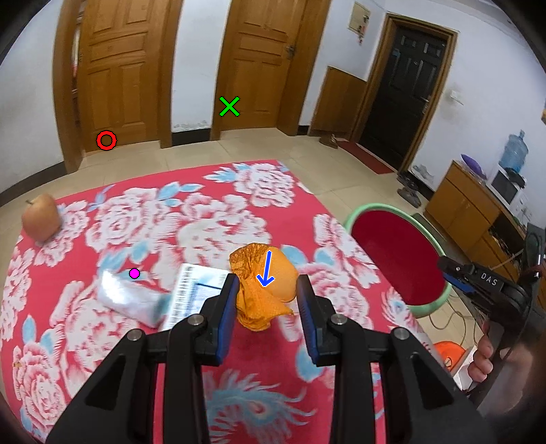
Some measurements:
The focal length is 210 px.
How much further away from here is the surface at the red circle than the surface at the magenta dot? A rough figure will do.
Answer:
roughly 1152 mm
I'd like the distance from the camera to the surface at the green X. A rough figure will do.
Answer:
roughly 1799 mm
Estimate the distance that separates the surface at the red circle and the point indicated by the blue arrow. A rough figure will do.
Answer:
roughly 2063 mm
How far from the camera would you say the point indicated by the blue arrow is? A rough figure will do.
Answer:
roughly 118 mm
